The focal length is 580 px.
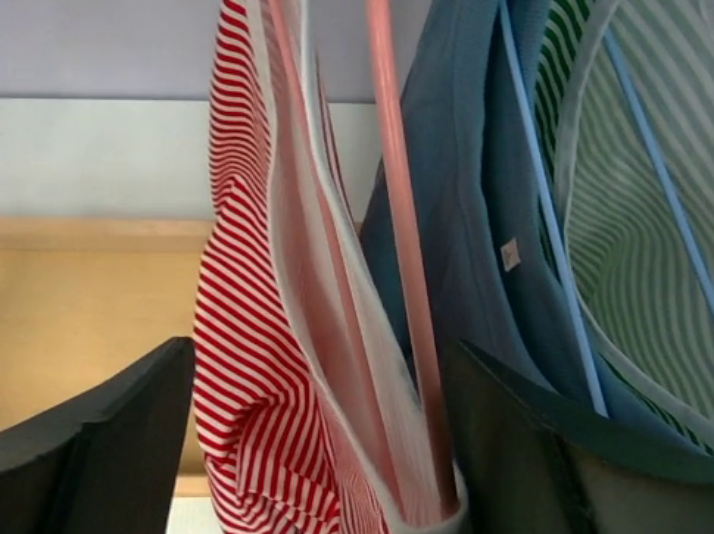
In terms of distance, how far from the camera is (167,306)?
1.762 ft

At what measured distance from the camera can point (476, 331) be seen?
0.920 ft

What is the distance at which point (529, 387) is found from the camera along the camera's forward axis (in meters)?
0.11

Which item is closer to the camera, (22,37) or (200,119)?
(22,37)

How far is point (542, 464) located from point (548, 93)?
0.815 feet

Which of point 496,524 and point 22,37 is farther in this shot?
point 22,37

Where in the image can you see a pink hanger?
[402, 253]

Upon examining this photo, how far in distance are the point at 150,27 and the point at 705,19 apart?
444 millimetres

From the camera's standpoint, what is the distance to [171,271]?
0.55 metres

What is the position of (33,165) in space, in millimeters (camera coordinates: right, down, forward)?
(-330, -103, 565)

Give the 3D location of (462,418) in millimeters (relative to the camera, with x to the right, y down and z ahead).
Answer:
(23, 33, 125)

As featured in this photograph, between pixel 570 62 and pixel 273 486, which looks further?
pixel 273 486

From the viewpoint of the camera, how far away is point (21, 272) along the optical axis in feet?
1.72

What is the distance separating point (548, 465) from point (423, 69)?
0.25 metres

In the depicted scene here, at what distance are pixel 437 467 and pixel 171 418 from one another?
6.2 cm

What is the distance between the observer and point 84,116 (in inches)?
23.19

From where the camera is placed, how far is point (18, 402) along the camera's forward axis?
0.49m

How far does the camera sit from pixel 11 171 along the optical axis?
0.56 metres
